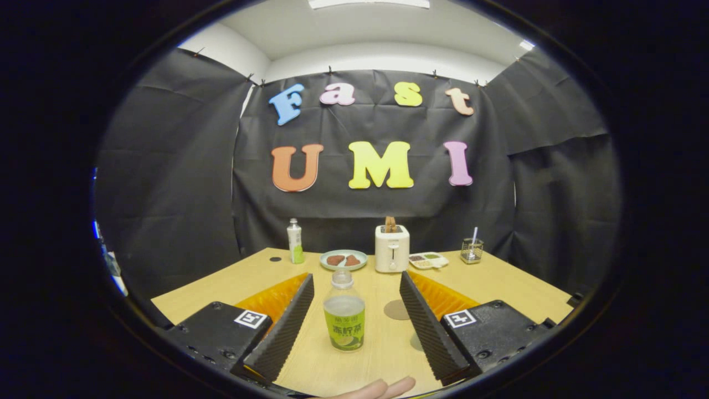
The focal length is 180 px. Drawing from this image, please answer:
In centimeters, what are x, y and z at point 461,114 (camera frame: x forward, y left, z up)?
(88.0, -66.8, 66.6)

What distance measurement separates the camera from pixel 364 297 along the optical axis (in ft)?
1.284

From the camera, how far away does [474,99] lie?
86.6 centimetres

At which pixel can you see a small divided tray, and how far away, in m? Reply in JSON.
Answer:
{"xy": [428, 260], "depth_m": 0.628}

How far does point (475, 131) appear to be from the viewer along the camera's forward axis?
0.855m

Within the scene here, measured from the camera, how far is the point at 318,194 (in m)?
0.845

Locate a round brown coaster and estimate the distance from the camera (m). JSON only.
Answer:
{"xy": [396, 310], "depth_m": 0.332}

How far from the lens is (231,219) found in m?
0.750

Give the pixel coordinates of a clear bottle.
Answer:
[343,311]

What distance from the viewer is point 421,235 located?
84.8cm

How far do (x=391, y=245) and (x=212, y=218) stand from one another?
0.814 m

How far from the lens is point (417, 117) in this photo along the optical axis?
877mm

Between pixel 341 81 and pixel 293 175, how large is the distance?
0.771m

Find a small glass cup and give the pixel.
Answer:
(471, 251)

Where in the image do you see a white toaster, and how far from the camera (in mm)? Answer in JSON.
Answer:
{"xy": [392, 247], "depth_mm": 559}

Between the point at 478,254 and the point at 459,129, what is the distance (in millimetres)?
816

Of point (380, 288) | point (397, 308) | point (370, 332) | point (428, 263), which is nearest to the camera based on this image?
point (370, 332)

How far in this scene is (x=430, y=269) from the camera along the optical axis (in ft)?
1.832

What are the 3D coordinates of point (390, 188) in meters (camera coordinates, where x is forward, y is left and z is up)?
(0.857, -0.149, 0.084)

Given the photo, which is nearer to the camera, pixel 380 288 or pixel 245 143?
pixel 380 288

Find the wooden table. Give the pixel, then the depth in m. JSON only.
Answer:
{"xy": [498, 280], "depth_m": 0.376}

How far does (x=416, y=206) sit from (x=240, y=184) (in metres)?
0.925

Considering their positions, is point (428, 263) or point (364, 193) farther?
point (364, 193)
